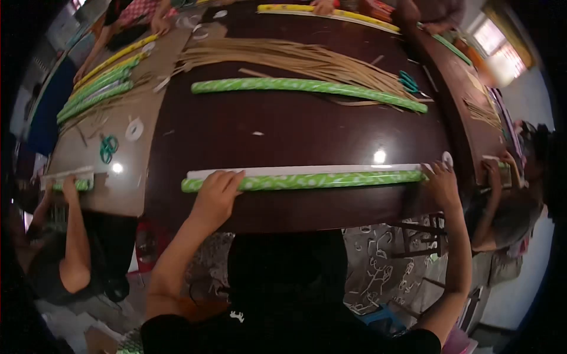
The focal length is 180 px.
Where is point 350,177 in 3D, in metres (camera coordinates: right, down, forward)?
(0.137, 0.000, 0.352)

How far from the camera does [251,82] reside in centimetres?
39.1

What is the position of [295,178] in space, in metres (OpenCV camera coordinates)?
(0.024, 0.002, 0.346)

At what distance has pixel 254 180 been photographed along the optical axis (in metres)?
0.34

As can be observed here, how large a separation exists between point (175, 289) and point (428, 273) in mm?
1817

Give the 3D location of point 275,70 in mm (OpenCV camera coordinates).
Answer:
(-26, -349, 518)

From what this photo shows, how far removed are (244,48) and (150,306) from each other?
67.1cm

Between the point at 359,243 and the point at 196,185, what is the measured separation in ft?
3.64

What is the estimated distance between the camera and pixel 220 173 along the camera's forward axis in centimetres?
32.3

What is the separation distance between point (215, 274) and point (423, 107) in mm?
1314

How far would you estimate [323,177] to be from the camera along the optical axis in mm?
352

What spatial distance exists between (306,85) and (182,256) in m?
0.46

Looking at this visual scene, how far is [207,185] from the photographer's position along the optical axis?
1.018ft

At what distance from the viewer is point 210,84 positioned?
0.38 m

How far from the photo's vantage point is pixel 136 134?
0.36 meters

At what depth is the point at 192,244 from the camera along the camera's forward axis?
279 millimetres

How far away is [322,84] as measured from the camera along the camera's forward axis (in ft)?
1.33
